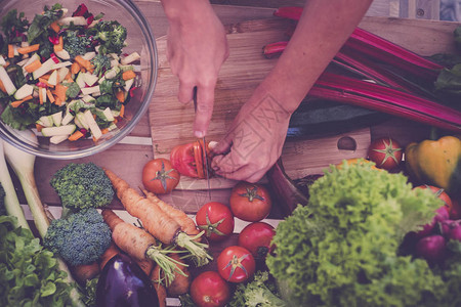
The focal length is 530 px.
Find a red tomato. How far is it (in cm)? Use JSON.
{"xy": [250, 202], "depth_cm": 77.6}
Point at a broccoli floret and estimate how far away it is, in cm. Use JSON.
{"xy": [79, 236], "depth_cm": 73.7}
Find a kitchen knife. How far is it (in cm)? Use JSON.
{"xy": [204, 149], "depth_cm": 77.5}
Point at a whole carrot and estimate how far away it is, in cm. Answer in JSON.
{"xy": [158, 220], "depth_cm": 78.0}
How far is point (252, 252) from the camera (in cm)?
77.1
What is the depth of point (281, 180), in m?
0.767
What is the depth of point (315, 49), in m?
0.688
